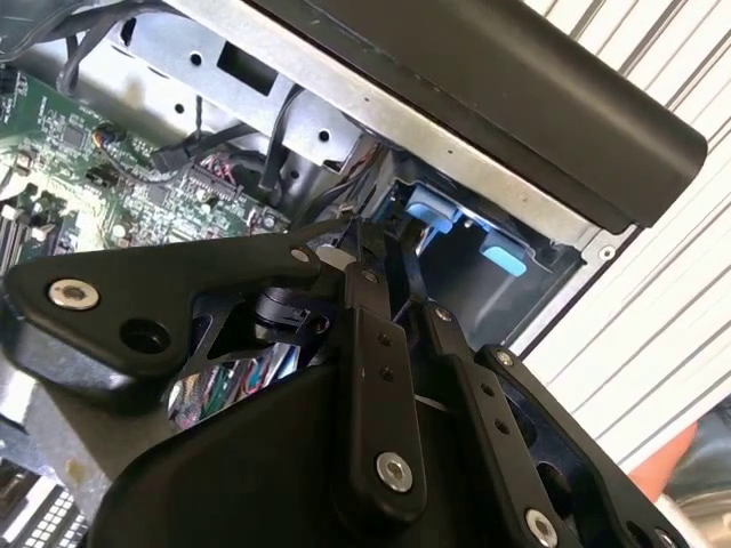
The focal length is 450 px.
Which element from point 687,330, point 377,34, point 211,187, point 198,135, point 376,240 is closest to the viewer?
point 377,34

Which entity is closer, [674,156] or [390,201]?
[674,156]

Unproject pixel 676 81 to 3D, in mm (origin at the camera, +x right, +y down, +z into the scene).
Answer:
(191, -117, 273)

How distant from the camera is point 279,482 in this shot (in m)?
0.064

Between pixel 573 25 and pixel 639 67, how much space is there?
1.94 inches

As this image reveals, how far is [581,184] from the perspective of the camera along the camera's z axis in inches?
5.23

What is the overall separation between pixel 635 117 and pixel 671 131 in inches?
0.47

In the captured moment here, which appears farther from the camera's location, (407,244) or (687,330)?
(687,330)

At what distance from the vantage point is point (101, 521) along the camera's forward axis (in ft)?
0.167

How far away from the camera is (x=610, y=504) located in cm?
8.0

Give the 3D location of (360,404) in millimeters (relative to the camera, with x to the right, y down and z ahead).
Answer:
(-1, 21, 74)

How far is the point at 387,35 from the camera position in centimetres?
11.8

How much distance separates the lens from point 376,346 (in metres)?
0.089

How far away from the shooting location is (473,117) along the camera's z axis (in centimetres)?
12.6

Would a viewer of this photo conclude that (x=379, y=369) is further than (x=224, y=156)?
No

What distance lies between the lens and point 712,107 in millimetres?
279

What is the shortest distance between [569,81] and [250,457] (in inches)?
4.78

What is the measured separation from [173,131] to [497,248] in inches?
9.16

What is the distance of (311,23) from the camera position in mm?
118

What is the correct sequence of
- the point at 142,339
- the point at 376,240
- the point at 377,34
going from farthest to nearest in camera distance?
1. the point at 376,240
2. the point at 377,34
3. the point at 142,339

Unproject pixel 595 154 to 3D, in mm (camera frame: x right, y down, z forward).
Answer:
(66, -34, 129)

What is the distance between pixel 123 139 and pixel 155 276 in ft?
0.808

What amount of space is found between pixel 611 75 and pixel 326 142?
0.377 feet
